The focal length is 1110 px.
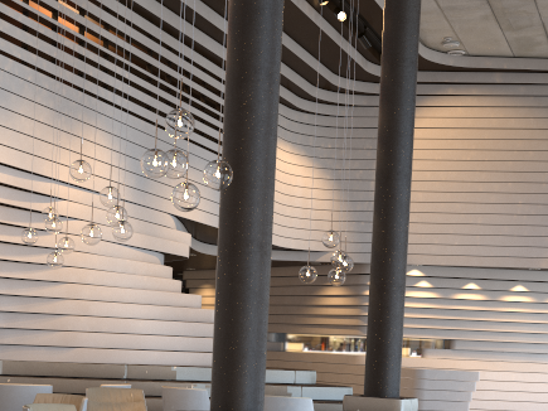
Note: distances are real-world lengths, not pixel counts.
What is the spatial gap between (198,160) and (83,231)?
721cm

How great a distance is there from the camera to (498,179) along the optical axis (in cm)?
1973

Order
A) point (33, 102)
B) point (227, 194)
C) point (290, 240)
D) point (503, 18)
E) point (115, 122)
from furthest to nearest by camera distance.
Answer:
point (290, 240), point (503, 18), point (115, 122), point (33, 102), point (227, 194)

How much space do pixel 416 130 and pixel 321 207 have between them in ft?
6.74

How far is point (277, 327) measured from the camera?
71.8 feet

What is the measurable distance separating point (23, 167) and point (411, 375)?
10120 millimetres

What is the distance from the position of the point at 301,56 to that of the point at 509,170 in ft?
14.6

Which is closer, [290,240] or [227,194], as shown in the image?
[227,194]

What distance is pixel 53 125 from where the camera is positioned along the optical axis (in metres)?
12.0

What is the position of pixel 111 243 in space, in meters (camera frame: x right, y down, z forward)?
(-1.92, 0.44, 13.20)

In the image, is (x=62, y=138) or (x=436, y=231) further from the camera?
(x=436, y=231)

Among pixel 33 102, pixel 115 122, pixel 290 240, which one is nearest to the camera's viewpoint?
pixel 33 102

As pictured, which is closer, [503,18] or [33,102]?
[33,102]

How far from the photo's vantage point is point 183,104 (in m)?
15.3

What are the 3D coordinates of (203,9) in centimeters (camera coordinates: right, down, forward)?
(-93, -250, 1498)

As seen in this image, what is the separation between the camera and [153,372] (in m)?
12.6

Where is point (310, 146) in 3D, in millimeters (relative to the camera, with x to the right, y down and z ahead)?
(616, -987, 19904)

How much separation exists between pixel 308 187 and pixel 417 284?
2618mm

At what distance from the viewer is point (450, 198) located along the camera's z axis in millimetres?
19773

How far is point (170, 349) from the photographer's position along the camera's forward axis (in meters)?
13.1

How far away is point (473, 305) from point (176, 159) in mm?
14691

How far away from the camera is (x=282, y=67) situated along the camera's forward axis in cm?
1794

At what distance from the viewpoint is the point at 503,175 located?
19.7 meters
